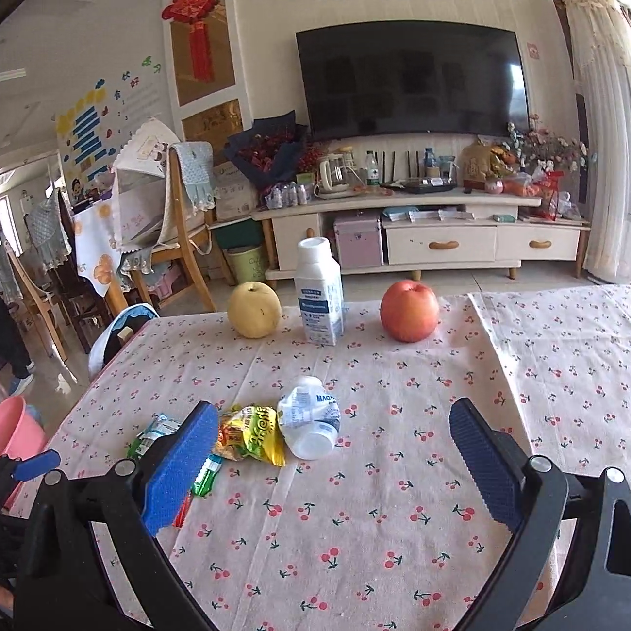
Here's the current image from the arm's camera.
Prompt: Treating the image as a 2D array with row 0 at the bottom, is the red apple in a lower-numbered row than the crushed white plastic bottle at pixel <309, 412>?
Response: no

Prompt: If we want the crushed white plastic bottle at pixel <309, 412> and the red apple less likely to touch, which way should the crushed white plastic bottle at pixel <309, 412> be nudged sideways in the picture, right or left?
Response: left

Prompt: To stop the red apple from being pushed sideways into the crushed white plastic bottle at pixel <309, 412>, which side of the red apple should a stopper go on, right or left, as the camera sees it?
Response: left

